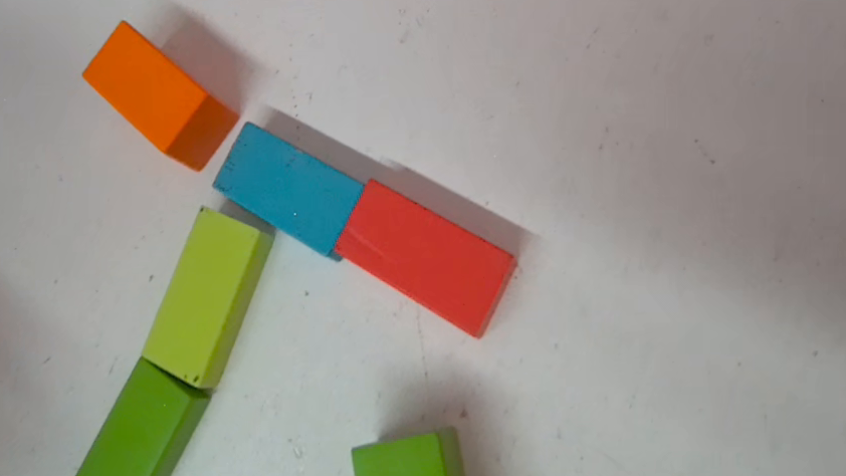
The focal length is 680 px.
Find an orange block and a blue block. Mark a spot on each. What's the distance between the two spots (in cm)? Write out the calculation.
Orange block: at (131, 71), depth ~ 28.7 cm
Blue block: at (284, 185), depth ~ 26.7 cm
Offset in the image plane ~ 8.0 cm
Depth offset = 28.7 - 26.7 = 2.0 cm
Total distance = sqrt(offset in the image plane**2 + depth offset**2) = sqrt(8.0**2 + 2.0**2) = 8.2 cm
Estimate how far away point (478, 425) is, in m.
0.235
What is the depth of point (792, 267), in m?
0.217
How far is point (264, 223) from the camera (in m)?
0.282
